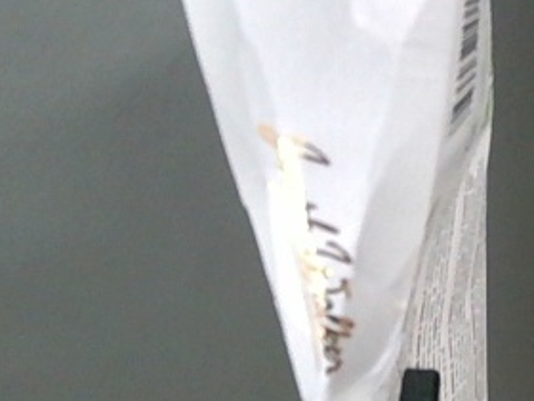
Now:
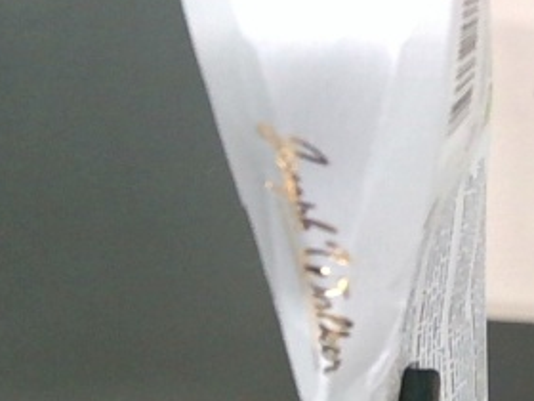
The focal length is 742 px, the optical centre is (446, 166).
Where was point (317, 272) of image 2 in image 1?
moved
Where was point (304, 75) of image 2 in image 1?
moved
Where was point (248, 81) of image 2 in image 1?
moved
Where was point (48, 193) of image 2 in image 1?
hidden
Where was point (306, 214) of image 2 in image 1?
moved
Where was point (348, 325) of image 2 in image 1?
moved
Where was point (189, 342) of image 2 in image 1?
out of view
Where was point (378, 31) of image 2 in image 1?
moved
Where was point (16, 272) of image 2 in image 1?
hidden
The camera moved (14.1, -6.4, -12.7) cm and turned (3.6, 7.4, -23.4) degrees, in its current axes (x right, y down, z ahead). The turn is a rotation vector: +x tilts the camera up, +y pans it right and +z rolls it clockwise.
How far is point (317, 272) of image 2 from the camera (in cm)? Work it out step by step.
In image 1: it moved, so can't triangulate
Estimated depth ≈ 10.0 cm
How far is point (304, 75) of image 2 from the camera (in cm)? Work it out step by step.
In image 1: it moved, so can't triangulate
Estimated depth ≈ 9.7 cm
